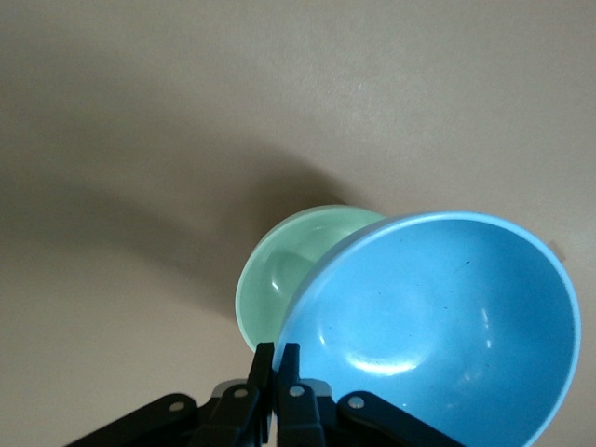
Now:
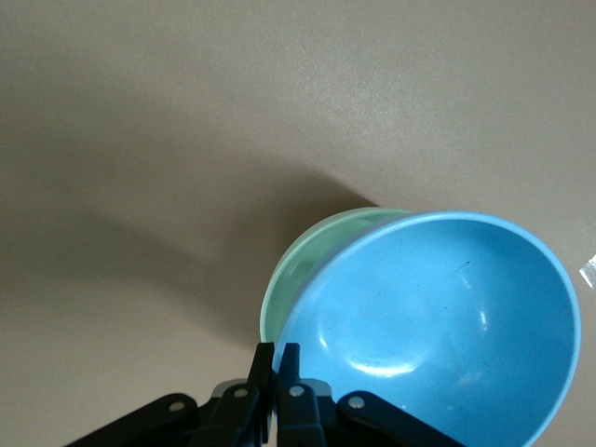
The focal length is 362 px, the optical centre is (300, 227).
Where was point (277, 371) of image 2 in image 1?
on the gripper
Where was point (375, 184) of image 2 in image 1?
[366, 178]
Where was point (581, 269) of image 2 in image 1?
hidden
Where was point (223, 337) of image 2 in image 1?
[214, 314]
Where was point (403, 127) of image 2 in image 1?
[396, 124]
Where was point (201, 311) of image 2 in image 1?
[194, 288]
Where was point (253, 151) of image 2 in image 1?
[249, 140]
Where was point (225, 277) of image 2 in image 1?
[218, 258]
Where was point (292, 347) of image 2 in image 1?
on the gripper
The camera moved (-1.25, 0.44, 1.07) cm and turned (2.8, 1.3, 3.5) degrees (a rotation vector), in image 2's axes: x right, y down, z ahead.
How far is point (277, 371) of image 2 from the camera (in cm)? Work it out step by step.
Same point in image 1: it moves with the camera, so can't triangulate
Depth ≈ 14.1 cm
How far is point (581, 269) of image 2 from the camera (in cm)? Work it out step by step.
Same point in image 1: hidden, so can't triangulate
Depth ≈ 29.2 cm
